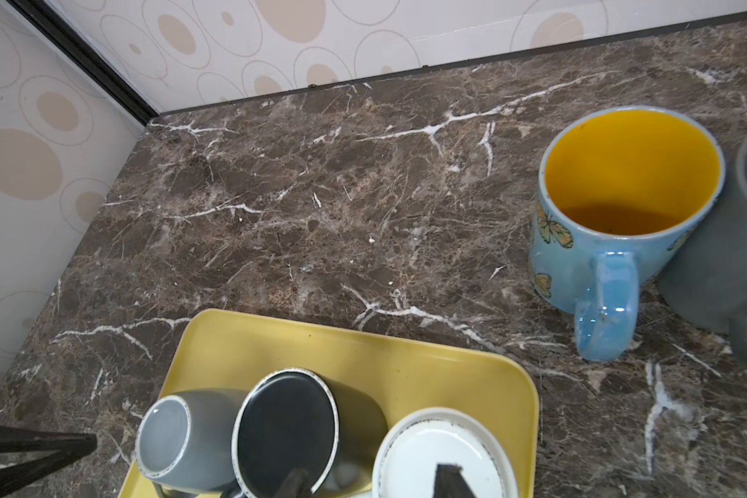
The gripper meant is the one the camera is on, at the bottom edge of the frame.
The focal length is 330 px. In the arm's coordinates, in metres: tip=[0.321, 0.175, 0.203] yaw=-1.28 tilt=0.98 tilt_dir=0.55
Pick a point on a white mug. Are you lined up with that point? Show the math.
White mug: pixel (412, 481)
Going straight down, the gripper lands at: (458, 474)
Offset right in the picture ≈ -0.015 m
Offset up in the picture ≈ -0.002 m
Picture right, in the arm's axes = (cos(yaw), sin(yaw)) = (cos(-1.28), sin(-1.28)) = (0.287, -0.958)
Picture up, in the arm's axes = (-sin(yaw), cos(yaw)) = (0.958, 0.287)
Move = offset right × picture right + offset up × picture up = -0.015 × (0.287, -0.958) + (-0.002) × (0.958, 0.287) = (-0.006, 0.014) m
Goal = tip + move = (0.321, 0.175) + (-0.006, 0.014) = (0.315, 0.189) m
Length of the move = √((-0.006)² + 0.014²) = 0.015 m
Lined up (within 0.02 m)? 0.015 < 0.02, so yes
